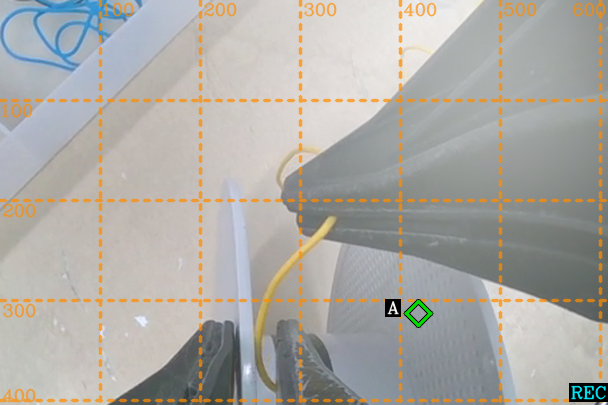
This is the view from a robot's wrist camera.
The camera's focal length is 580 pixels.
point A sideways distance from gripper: Right 4.9 cm
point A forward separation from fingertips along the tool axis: 2.2 cm
